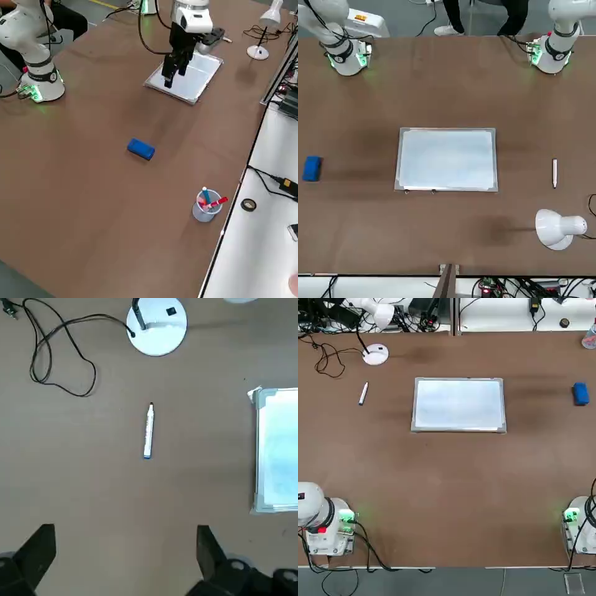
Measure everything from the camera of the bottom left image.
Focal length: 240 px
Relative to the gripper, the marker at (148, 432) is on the right.
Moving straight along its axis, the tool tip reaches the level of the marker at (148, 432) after 0.434 meters.
